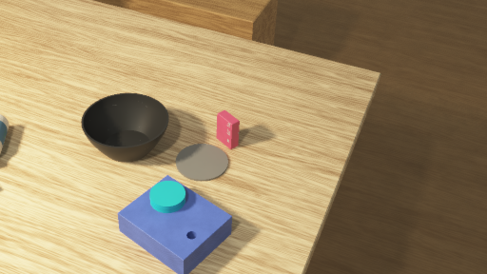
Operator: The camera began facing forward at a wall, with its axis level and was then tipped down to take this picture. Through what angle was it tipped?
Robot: About 41°
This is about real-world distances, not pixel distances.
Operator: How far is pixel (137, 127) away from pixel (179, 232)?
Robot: About 29.3 cm
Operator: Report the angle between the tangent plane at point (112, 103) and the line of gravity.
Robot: About 20°
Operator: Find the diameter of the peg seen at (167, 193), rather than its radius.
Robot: About 5.4 cm
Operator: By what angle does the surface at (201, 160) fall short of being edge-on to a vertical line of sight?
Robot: About 90°
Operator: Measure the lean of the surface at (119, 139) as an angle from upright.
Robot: About 90°
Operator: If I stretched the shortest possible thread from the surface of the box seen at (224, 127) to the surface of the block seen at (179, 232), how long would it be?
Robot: About 15.0 cm
